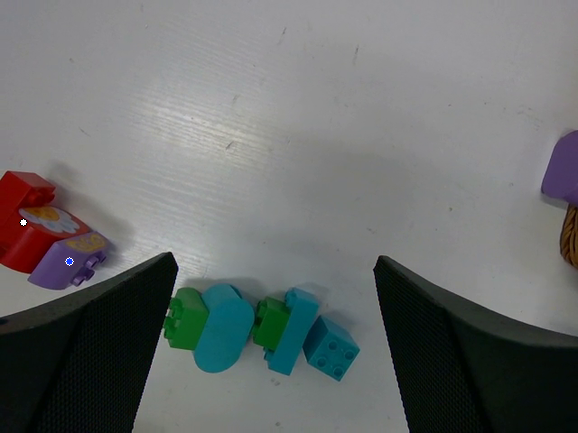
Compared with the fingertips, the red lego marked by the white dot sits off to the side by 170 millimeters to the left.
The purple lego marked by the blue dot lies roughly 168 millimeters from the fingertips.
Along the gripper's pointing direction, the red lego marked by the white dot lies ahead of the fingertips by 61 millimeters.
